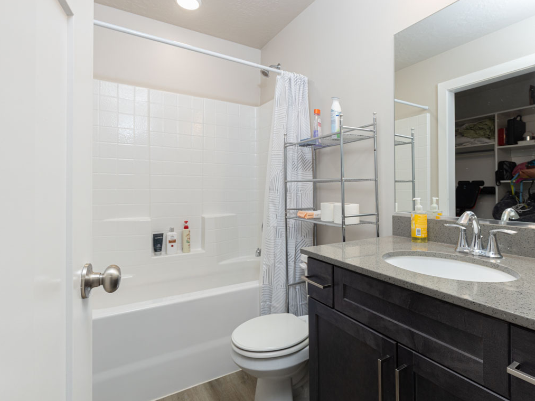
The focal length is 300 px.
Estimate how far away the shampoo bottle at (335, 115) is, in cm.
172.5
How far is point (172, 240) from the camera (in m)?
2.357
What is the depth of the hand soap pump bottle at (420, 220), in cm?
132.1
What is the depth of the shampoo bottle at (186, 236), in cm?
242.0
